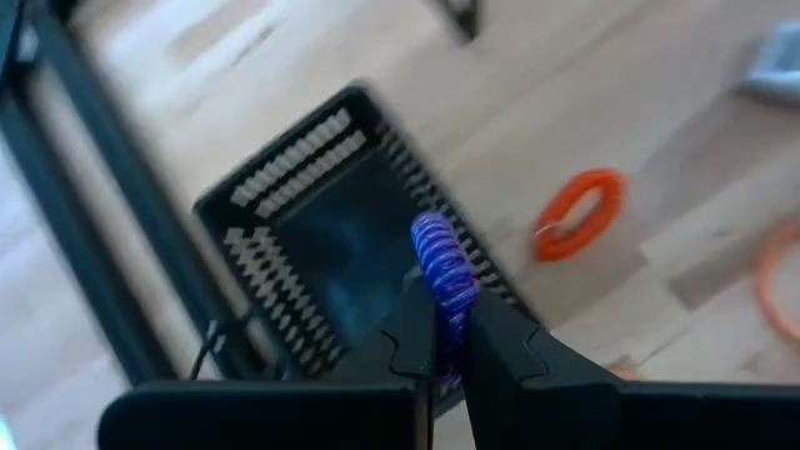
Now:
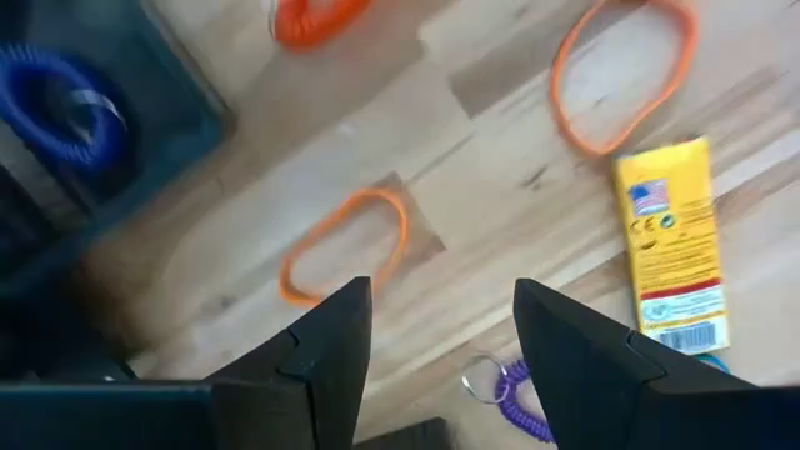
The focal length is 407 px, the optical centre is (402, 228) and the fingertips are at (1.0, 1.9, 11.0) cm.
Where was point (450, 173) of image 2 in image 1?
[676, 355]
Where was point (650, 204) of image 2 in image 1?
out of view
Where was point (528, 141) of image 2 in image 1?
[741, 332]
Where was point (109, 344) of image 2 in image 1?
out of view
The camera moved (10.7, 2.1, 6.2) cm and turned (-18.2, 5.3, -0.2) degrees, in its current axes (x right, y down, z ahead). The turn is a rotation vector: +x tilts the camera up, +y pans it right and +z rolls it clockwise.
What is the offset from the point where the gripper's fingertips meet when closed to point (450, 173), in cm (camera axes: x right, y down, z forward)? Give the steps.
In image 1: (676, 355)
Lens distortion: small
With the camera's turn undone = (676, 355) rotated by (18.2, -5.3, 0.2) degrees = (614, 219)
Disparity in x = 614 - 450 = 164 px
Pixels from centre = 614 - 402 = 212 px
Depth = (focal length * move right - pixels from centre * move ahead) / disparity = (407 * 10.7 - 212 * 6.2) / 164 = (4354.9 - 1314.4) / 164 = 3040.5 / 164 = 18.5 cm
Right of the camera = (x - centre x) * depth / focal length = (450 - 402) * 18.5 / 407 = 2.2 cm
Down from the camera = (y - centre y) * depth / focal length = (173 - 228) * 18.5 / 407 = -2.5 cm
From the fingertips = (right, down, depth) - fingertips = (2.2, -2.5, 18.5) - (1.0, 1.9, 11.0) = (1.2, -4.4, 7.5) cm
Between the fingers? no
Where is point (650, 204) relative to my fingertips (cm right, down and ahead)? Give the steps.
In image 1: out of view, so can't triangulate
Depth by eye ≈ 16.5 cm
Right of the camera = (x - centre x) * depth / focal length = (650 - 402) * 16.5 / 407 = 10.1 cm
Down from the camera = (y - centre y) * depth / focal length = (204 - 228) * 16.5 / 407 = -1.0 cm
From the fingertips = (right, down, depth) - fingertips = (10.1, -1.0, 16.5) - (1.0, 1.9, 11.0) = (9.1, -2.9, 5.5) cm
Between the fingers? no
